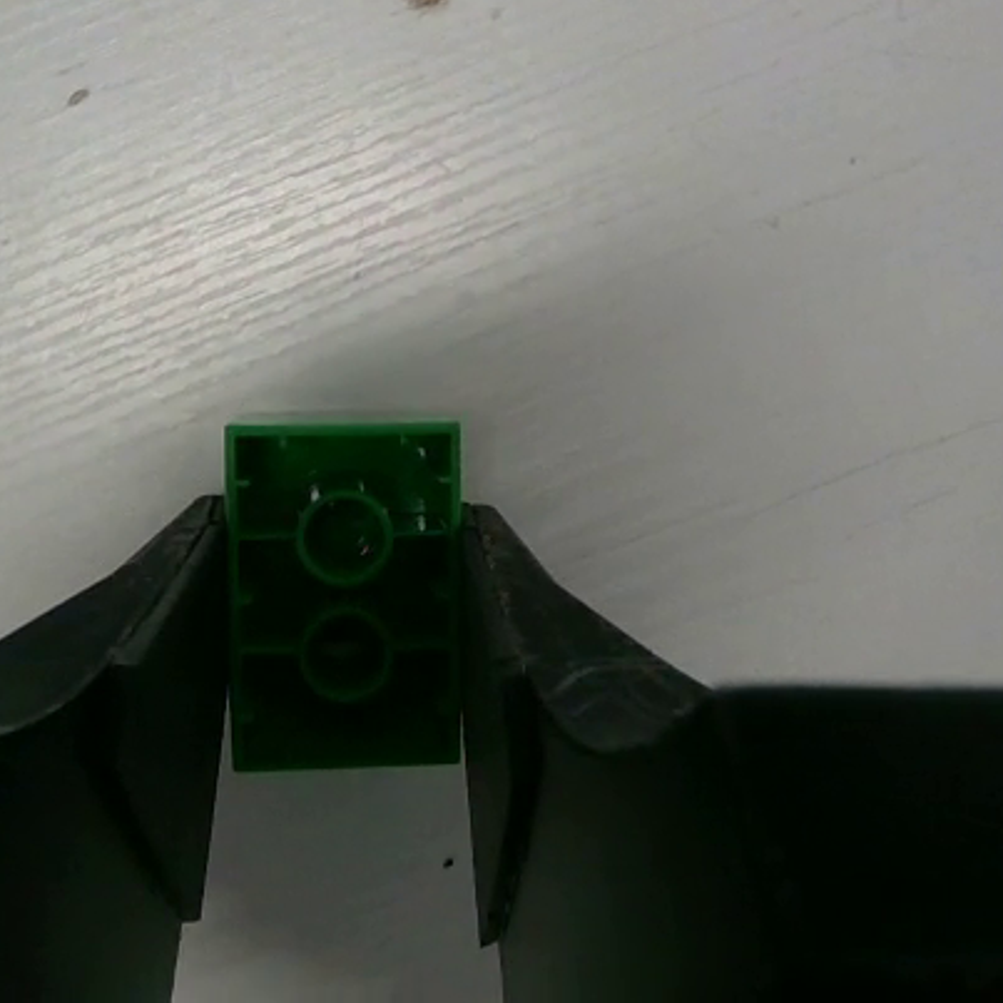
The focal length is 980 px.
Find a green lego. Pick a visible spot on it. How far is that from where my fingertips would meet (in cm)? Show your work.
Where the fingertips would meet: at (349, 525), depth ≈ 14.9 cm
Green lego: at (339, 506), depth ≈ 13.4 cm
Ahead = object depth - fingertip depth = 13.4 - 14.9 = -1.5 cm
Right of the fingertips ≈ -0.1 cm
Down from the fingertips ≈ -0.4 cm
Straight-line distance = sqrt(ahead^2 + right^2 + down^2) = sqrt((-1.5)^2 + (-0.1)^2 + (-0.4)^2) = 1.6 cm
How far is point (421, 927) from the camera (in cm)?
16.0
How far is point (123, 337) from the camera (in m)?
0.15
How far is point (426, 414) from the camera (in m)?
0.15
